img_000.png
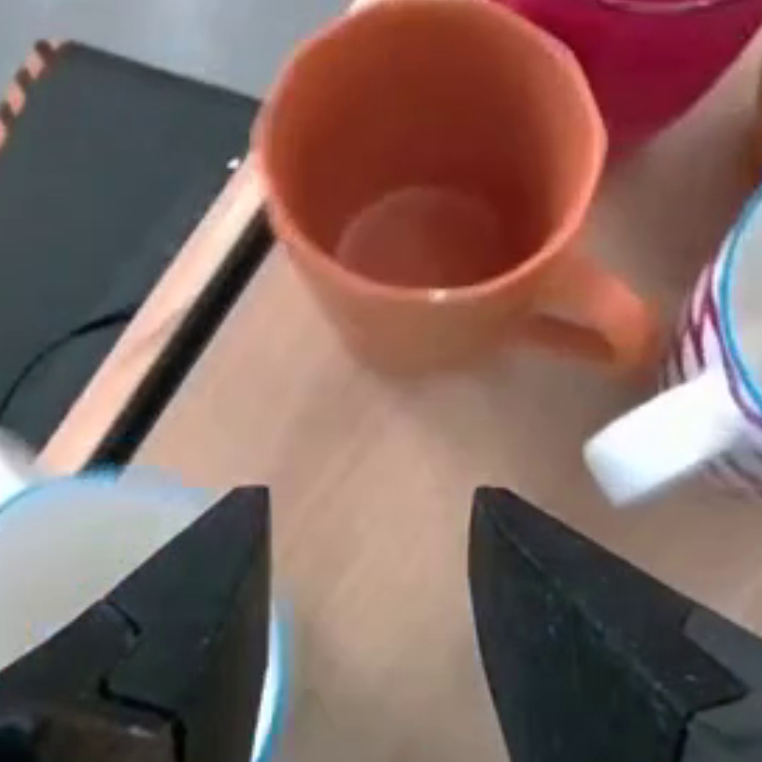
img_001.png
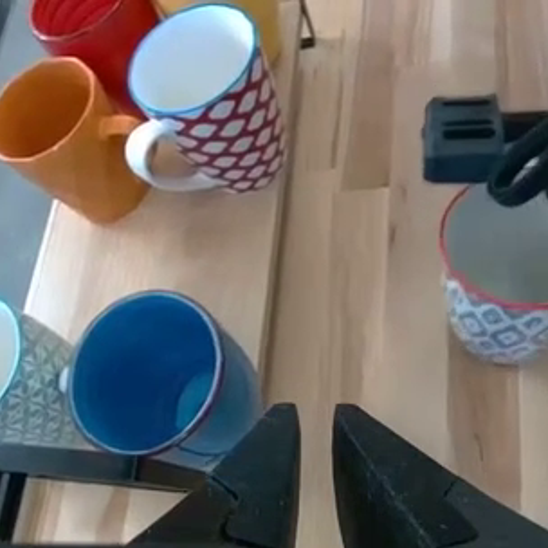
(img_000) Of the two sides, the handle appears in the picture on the right.
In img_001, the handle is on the left.
